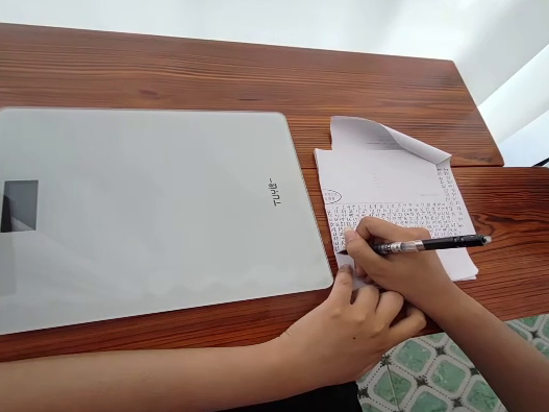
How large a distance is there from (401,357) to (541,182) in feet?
1.997

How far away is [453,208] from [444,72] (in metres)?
0.310

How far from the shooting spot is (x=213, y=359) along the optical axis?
21.8 cm

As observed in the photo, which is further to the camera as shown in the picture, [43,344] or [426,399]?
[426,399]

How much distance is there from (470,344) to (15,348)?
1.176ft

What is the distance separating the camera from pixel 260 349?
0.225m

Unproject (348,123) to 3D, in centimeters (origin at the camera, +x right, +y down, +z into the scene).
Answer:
(9.0, -12.7, 40.3)

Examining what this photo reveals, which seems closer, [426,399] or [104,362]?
[104,362]

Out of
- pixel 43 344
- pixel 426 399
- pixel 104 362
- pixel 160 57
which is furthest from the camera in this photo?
pixel 426 399

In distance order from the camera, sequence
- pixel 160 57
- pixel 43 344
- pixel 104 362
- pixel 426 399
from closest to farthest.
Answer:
pixel 104 362
pixel 43 344
pixel 160 57
pixel 426 399

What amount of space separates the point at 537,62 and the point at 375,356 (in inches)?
21.37

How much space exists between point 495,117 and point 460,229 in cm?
34.3

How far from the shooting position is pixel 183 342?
0.858 ft

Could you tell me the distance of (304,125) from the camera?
0.397m

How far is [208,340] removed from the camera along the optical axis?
265 mm

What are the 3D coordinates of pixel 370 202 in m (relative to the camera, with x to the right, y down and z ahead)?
(0.107, -0.004, 0.354)

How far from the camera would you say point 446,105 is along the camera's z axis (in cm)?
46.6

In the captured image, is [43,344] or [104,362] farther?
[43,344]

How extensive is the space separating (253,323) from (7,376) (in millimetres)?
156

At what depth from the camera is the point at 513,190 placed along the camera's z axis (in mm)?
401

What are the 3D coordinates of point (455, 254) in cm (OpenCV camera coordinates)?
(19.5, 6.8, 32.6)

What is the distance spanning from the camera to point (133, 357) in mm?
214

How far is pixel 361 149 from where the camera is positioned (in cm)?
39.4
